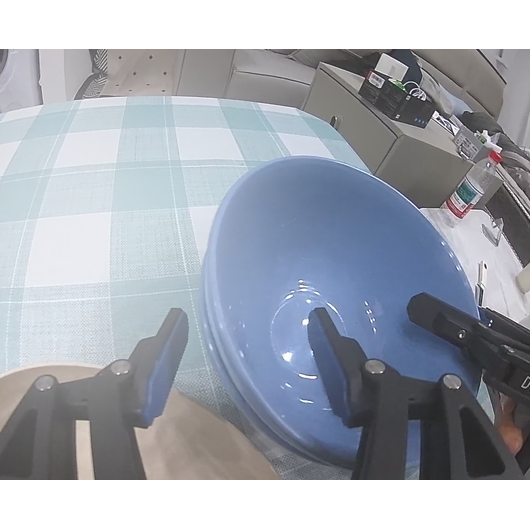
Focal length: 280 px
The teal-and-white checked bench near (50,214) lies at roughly 19.2 cm from the camera.
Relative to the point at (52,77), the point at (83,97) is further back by 28.0 cm.
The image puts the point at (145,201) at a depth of 23.4 cm.
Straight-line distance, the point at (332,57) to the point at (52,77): 129.0 cm.
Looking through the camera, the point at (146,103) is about 33.3 cm away.
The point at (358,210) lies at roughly 17.6 cm from the camera.
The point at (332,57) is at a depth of 98.9 cm.
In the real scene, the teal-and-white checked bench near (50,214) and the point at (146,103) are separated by 24.5 cm, point to point.
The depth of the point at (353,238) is 18.4 cm.
